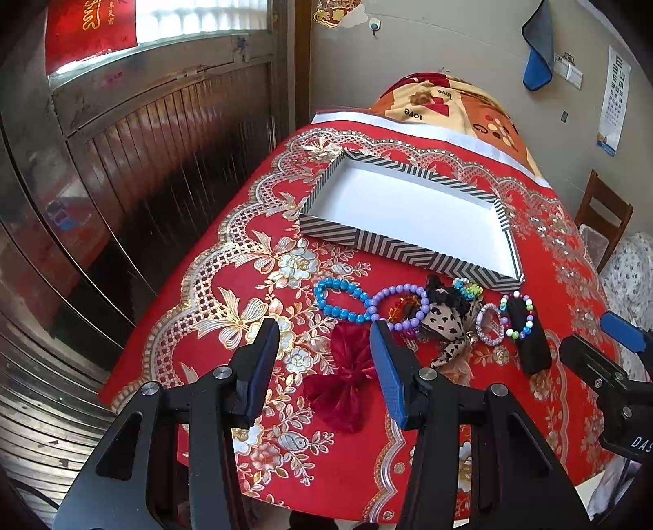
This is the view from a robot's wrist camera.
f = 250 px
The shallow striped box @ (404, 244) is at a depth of 30 centimeters.
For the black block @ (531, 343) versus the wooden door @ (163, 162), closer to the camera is the black block.
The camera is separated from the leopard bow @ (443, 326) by 23 centimeters.
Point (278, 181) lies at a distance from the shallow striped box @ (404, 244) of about 27 centimeters.
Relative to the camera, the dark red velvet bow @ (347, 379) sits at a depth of 21 centimeters.
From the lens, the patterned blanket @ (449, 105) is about 57 centimeters away.
